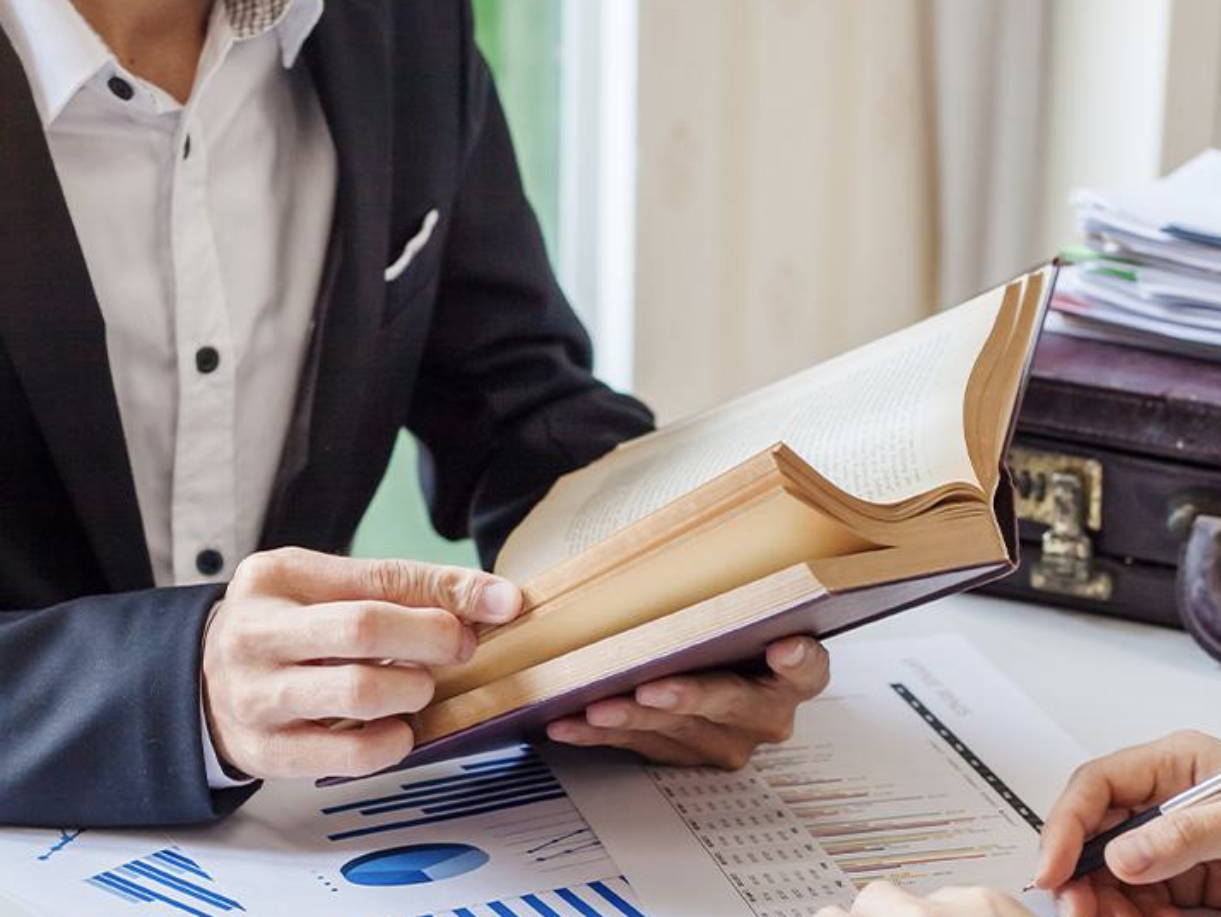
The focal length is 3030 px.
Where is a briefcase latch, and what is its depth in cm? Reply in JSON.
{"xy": [1062, 520], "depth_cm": 140.1}
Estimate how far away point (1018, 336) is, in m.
1.148
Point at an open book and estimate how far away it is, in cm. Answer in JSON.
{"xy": [758, 524], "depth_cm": 100.5}
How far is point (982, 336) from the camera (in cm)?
114.0
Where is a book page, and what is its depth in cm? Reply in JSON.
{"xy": [808, 411], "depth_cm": 118.5}
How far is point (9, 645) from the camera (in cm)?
113.6
